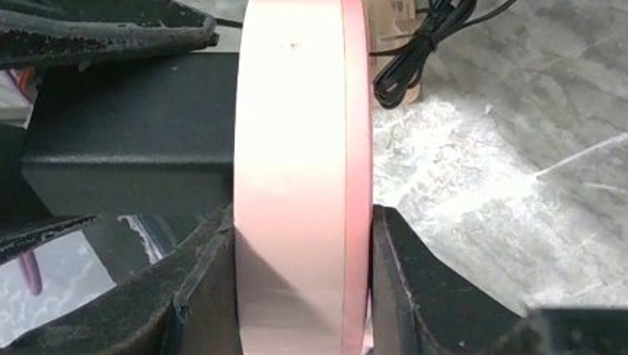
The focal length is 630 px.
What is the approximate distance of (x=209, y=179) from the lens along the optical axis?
0.14m

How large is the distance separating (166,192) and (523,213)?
18.9cm

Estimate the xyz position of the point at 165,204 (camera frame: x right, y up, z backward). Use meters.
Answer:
(-0.035, -0.006, -0.153)

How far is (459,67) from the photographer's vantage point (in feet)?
0.97

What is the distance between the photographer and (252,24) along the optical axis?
14.3 centimetres

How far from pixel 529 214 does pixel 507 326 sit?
0.22 m

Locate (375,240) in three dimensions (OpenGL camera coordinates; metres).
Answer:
(0.012, -0.013, -0.129)

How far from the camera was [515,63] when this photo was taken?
0.28m

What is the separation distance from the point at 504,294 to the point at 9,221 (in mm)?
219

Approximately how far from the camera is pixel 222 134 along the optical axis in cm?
14.2

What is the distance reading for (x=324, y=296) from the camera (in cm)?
13.4

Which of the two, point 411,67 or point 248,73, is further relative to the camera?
point 411,67

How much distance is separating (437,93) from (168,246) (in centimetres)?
21.4

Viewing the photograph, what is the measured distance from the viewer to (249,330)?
0.469 ft

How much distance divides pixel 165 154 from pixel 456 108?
190mm

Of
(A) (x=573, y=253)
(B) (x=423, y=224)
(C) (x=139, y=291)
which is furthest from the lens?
(B) (x=423, y=224)

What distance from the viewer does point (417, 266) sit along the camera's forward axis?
0.11 meters

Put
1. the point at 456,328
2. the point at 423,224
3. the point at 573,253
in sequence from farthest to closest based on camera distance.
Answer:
1. the point at 423,224
2. the point at 573,253
3. the point at 456,328

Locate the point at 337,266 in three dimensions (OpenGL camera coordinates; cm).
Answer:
(0.5, -1.8, -13.1)

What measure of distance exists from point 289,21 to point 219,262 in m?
0.06

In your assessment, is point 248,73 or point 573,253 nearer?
point 248,73

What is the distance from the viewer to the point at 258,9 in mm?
147

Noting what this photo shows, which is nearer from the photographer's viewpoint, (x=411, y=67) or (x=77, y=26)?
(x=77, y=26)
